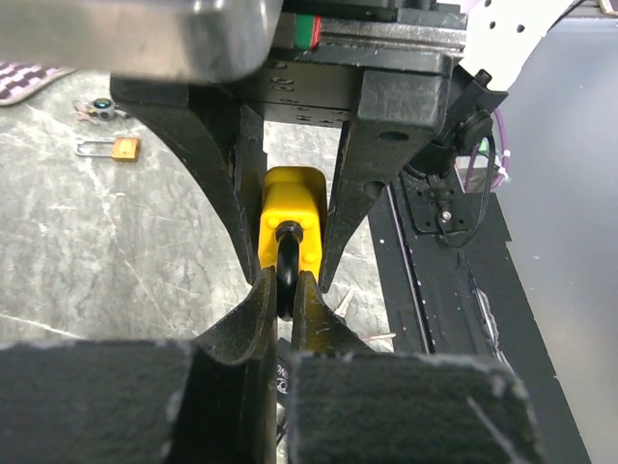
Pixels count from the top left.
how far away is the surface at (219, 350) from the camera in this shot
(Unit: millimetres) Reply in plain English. The surface at (219, 350) lies at roughly 73 millimetres from the camera.
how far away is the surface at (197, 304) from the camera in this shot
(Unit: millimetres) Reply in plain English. The surface at (197, 304) lies at roughly 376 millimetres from the camera.
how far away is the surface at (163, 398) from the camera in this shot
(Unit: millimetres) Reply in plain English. The surface at (163, 398) lies at roughly 32 millimetres from the camera.
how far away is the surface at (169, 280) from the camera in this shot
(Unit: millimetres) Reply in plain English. The surface at (169, 280) lies at roughly 384 millimetres from the camera.
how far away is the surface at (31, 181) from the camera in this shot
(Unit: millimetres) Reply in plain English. The surface at (31, 181) lies at roughly 424 millimetres from the camera.
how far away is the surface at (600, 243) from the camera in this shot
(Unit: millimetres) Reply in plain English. The surface at (600, 243) lies at roughly 441 millimetres from the camera.
